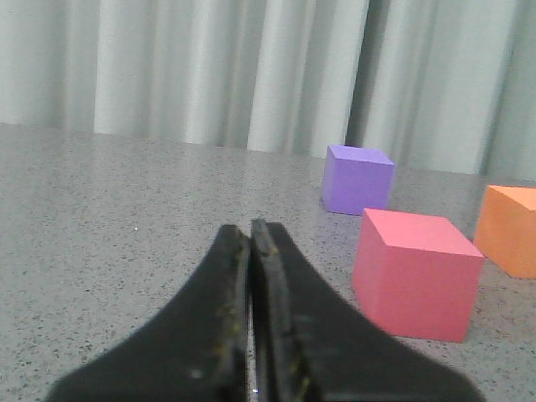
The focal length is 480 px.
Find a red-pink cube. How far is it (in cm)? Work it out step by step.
Position in the image: (415, 272)
Edge pixels: (354, 267), (478, 284)
Span in pixels = sqrt((478 - 354)^2 + (284 - 267)^2) = 125 px
True span ≈ 8.4 cm
Distance = focal length * true span / span in pixels = 480 * 8.4 / 125 = 32.3 cm
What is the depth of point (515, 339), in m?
0.32
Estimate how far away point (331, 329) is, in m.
0.07
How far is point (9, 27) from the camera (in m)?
0.67
